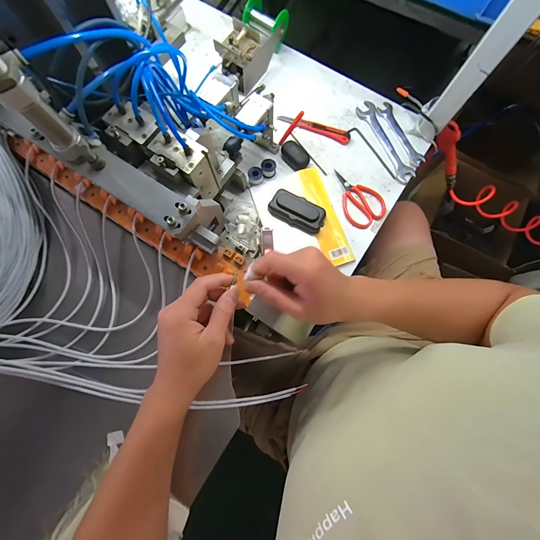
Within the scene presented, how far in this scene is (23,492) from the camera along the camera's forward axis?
36.5 centimetres

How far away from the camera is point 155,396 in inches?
10.37

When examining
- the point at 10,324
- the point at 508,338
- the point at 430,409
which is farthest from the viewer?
the point at 10,324

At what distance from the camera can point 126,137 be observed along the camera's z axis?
0.347 m

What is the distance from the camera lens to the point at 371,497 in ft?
0.632

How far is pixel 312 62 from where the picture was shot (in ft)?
1.946

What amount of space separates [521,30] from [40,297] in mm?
742

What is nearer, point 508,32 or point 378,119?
point 508,32

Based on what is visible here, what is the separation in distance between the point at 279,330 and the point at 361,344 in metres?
0.156

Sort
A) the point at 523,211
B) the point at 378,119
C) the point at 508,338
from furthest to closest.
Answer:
the point at 523,211, the point at 378,119, the point at 508,338

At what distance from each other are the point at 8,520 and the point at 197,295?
406 mm

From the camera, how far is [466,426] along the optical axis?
20.0cm

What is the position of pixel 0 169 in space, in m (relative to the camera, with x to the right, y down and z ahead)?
(-0.401, -0.150, 0.398)

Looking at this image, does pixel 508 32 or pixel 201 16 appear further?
pixel 201 16

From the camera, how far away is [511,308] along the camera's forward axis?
0.964ft

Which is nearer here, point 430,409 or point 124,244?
point 430,409

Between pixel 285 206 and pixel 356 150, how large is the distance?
20.8 cm

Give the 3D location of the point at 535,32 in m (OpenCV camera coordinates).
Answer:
(0.432, -0.386, 0.435)

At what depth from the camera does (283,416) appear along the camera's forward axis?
48.1 centimetres

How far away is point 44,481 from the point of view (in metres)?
0.381

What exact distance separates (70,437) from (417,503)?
1.598 feet

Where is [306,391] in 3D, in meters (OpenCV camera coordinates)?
(0.059, 0.197, 0.434)

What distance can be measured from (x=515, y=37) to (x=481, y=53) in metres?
0.042
